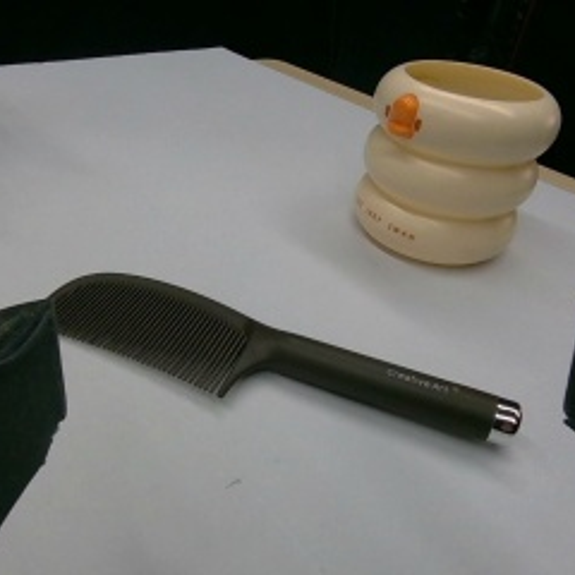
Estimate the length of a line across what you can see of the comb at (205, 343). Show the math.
Real span ≈ 20.6 cm
Opposite edges: (55, 292), (483, 439)
Apparent span = √((483 - 55)² + (439 - 292)²) = 453 px
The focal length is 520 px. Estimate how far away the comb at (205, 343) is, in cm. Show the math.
Distance from the camera = focal length · real span / apparent span = 520 · 20.6 / 453 = 23.6 cm
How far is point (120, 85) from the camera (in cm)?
53.2
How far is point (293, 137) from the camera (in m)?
0.466
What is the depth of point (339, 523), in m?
0.181
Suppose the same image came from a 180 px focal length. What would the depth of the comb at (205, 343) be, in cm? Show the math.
Distance from the camera = focal length · real span / apparent span = 180 · 20.6 / 453 = 8.2 cm
